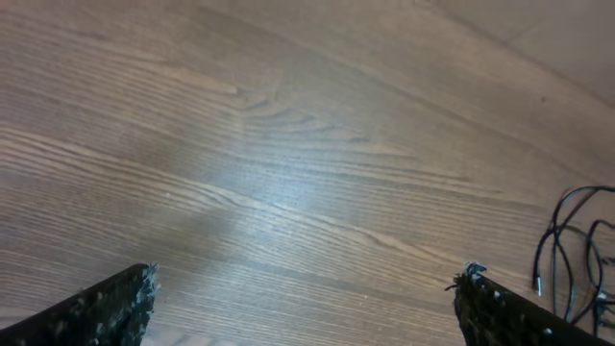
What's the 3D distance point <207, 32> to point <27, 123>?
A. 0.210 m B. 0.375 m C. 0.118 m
A. 0.210 m

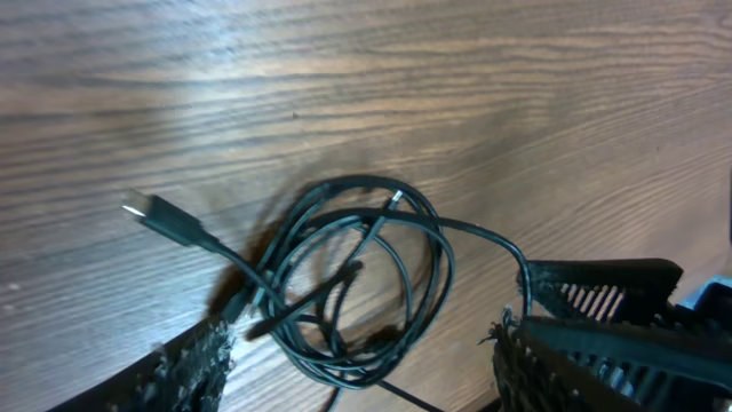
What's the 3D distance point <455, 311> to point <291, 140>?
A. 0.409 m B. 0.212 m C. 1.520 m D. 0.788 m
B. 0.212 m

